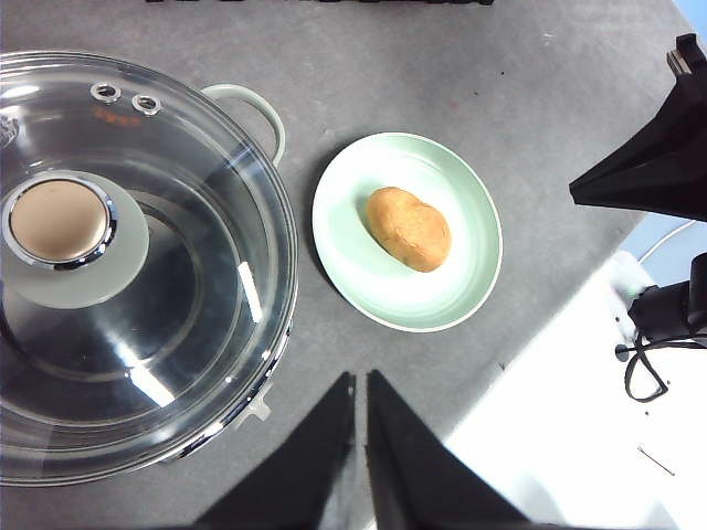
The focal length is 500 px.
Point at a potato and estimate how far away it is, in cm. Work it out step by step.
Pixel: (409, 226)
Opposite edges: (367, 203), (447, 253)
Apparent span = √((447 − 367)² + (253 − 203)²) = 94 px
Actual span ≈ 9.1 cm
Depth = focal length × actual span / apparent span = 500 × 9.1 / 94 = 48.4 cm
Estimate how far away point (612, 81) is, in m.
0.682
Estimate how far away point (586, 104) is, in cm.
65.2
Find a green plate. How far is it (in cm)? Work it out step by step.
Pixel: (403, 298)
Opposite edges: (334, 159), (480, 305)
Apparent span = √((480 − 334)² + (305 − 159)²) = 206 px
Actual span ≈ 20.3 cm
Depth = focal length × actual span / apparent span = 500 × 20.3 / 206 = 49.3 cm
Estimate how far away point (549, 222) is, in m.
0.584
